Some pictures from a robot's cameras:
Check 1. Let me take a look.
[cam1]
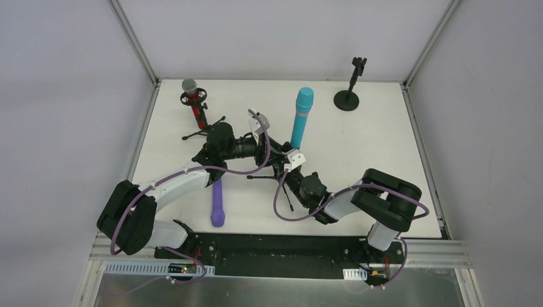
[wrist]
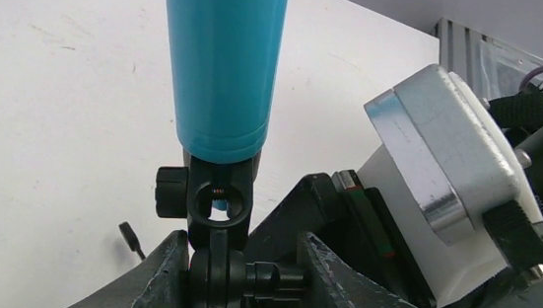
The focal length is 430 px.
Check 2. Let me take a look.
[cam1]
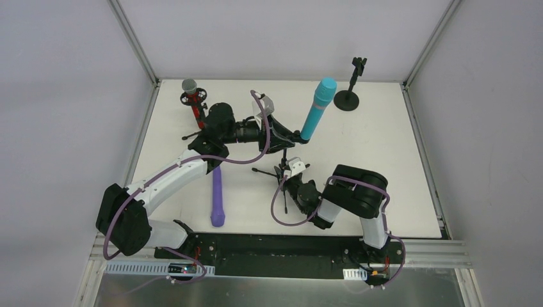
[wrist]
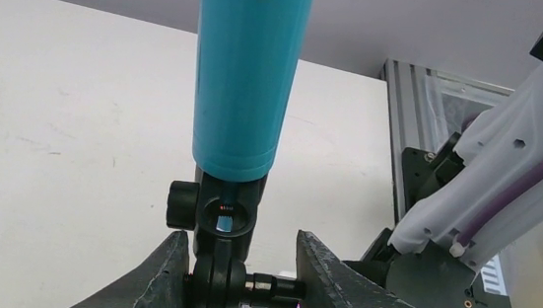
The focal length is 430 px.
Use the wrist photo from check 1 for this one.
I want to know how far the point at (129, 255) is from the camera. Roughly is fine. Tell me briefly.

The camera depth at the point at (129, 255) is 329 millimetres.

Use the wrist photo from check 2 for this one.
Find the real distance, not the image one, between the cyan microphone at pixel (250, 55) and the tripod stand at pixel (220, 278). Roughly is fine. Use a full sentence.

From the cyan microphone at pixel (250, 55) to the tripod stand at pixel (220, 278) it is 64 millimetres.

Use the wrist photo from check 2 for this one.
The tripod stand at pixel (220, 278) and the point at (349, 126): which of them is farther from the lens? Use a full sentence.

Of the pair the tripod stand at pixel (220, 278) and the point at (349, 126), the one farther out is the point at (349, 126).

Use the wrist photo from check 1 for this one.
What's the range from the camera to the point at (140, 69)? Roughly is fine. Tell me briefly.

The depth of the point at (140, 69) is 445 millimetres.

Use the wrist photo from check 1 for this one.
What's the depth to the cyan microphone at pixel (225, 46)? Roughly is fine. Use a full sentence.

Seen from the camera, the cyan microphone at pixel (225, 46) lies at a depth of 107 millimetres.

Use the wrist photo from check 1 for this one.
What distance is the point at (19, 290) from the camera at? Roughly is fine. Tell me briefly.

The depth of the point at (19, 290) is 289 millimetres.

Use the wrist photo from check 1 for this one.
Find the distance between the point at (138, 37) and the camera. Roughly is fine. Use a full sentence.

The z-distance from the camera to the point at (138, 37) is 472 millimetres.

